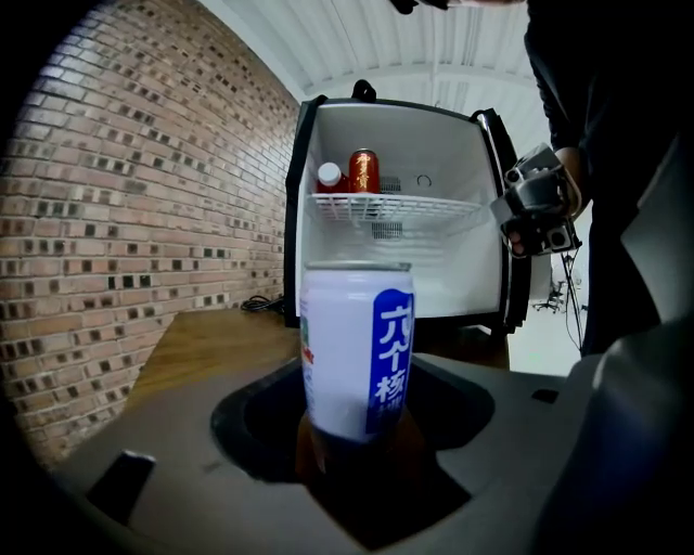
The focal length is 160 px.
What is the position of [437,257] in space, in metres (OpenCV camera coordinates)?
(0.254, -0.054, 0.429)

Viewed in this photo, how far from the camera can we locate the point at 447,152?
1.202 feet

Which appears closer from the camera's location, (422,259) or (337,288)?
(337,288)

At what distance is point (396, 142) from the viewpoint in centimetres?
36.3

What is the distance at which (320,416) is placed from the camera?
0.205 feet

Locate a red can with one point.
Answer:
(363, 171)

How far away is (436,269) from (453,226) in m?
0.13

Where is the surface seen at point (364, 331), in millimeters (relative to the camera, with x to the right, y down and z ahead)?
(6, 20, 57)

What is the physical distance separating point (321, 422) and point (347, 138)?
1.713 feet

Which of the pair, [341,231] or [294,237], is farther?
[341,231]

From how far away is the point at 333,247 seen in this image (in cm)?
46.1

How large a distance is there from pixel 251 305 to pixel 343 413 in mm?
527

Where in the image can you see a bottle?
(329, 177)

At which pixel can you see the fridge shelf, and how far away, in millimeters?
[396, 206], 341 millimeters

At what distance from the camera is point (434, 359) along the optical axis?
0.07 meters

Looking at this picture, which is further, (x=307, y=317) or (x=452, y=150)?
(x=452, y=150)

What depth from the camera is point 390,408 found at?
0.198 ft

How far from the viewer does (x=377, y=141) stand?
0.36 m

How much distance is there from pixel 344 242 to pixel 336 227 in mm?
49

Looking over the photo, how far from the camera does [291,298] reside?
0.29 m
